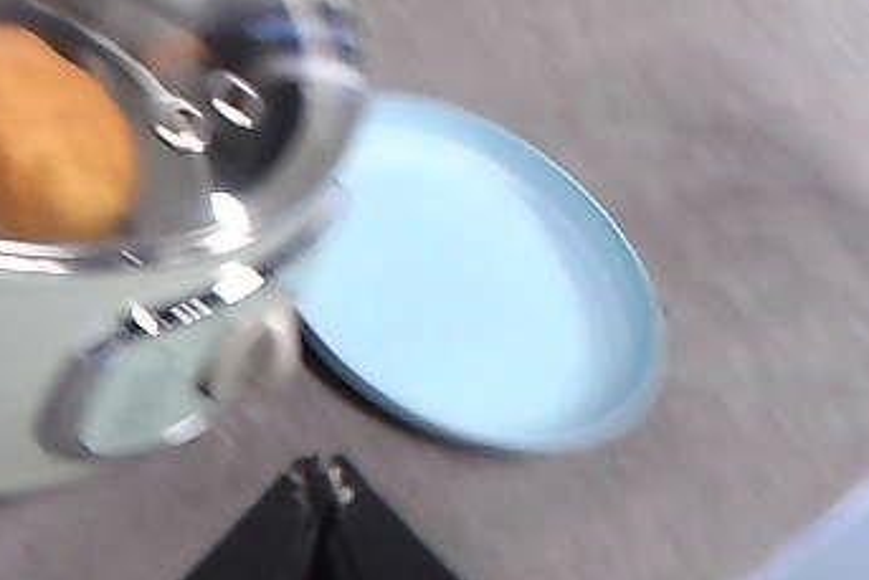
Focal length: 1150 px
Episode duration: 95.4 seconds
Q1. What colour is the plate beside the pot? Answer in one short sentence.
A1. The plate is light blue.

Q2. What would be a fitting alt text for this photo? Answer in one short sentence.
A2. A blurry close-up shows a gripper near a shiny pot and a round plate on a grey surface.

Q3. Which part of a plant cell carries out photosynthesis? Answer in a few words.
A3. The chloroplast

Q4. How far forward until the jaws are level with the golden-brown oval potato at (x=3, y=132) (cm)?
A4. About 22.0 cm.

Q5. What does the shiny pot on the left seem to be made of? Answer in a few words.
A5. Shiny metal

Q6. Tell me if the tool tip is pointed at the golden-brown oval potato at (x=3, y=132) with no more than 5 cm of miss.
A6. No.

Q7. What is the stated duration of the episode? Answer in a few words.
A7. 95.4 seconds

